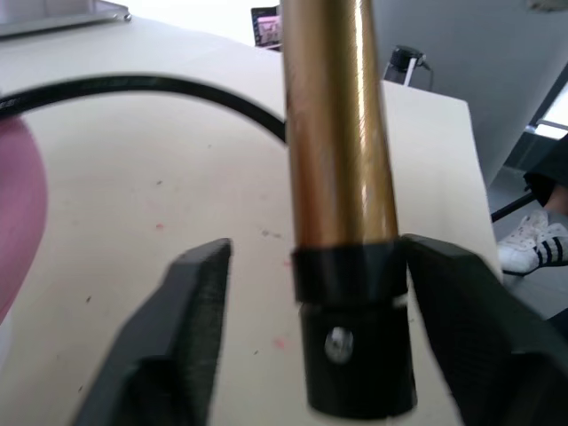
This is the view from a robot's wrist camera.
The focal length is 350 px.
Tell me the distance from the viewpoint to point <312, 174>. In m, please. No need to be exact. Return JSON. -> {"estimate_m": 0.09}
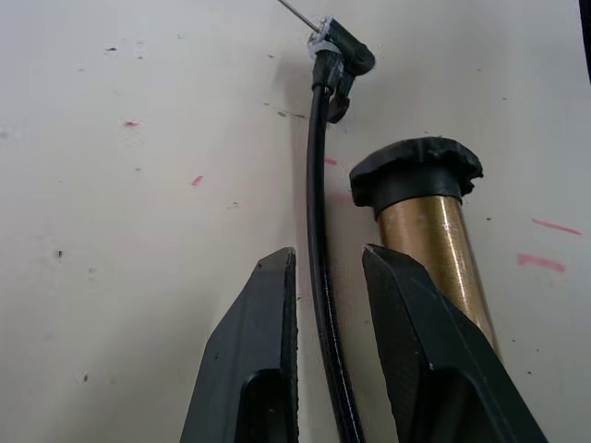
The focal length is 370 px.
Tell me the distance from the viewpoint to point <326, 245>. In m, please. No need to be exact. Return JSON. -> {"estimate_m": 0.12}
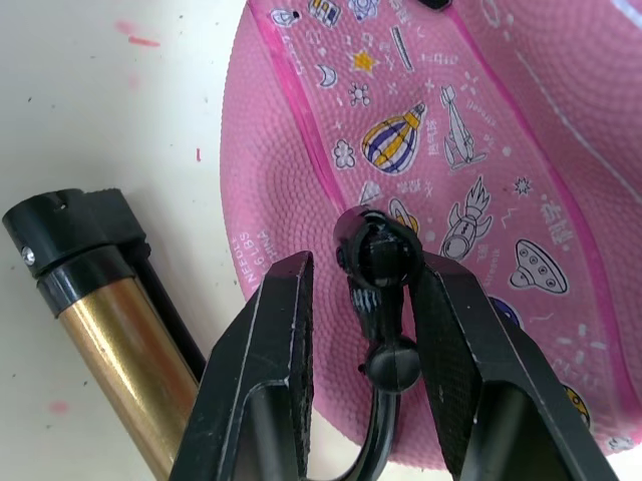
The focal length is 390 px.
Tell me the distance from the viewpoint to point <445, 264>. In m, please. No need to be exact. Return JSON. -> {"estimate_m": 0.09}
